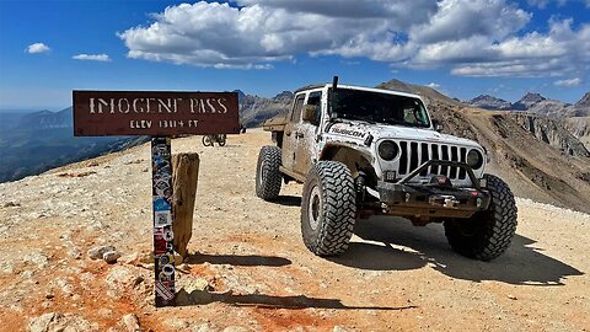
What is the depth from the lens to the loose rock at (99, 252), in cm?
571.5
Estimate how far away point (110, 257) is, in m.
5.602
